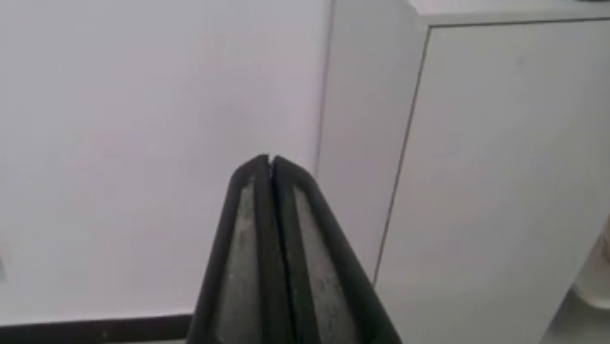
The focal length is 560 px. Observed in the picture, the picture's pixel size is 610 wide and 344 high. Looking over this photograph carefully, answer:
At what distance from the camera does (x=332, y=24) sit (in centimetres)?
66.8

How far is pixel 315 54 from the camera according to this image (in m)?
0.687

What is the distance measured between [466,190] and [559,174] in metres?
0.081

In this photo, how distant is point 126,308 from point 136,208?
221mm

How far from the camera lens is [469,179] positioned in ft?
1.642

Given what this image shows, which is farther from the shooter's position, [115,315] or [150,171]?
[115,315]

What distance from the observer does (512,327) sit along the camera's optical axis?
0.667 meters

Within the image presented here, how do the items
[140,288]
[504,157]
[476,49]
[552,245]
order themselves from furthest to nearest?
[140,288], [552,245], [504,157], [476,49]

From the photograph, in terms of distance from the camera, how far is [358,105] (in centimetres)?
57.1

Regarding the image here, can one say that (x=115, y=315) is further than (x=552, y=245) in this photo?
Yes

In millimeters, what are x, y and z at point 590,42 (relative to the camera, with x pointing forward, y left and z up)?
(439, -199, 91)

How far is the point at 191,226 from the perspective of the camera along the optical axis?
818 mm

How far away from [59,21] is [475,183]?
0.458m

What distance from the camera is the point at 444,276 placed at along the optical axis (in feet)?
1.898

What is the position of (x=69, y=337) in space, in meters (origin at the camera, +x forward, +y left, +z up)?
(0.914, 0.402, -0.283)

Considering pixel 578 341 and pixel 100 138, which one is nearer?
pixel 100 138

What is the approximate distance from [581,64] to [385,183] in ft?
0.546

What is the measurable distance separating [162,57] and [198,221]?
26.0cm

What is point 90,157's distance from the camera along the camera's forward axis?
71.4cm

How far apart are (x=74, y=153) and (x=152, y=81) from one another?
0.147 m

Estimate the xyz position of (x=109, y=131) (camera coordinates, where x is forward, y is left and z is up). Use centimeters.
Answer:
(69.6, 24.8, 5.2)

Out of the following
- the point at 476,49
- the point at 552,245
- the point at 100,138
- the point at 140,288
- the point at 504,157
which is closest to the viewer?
the point at 476,49

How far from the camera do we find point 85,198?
2.463 feet
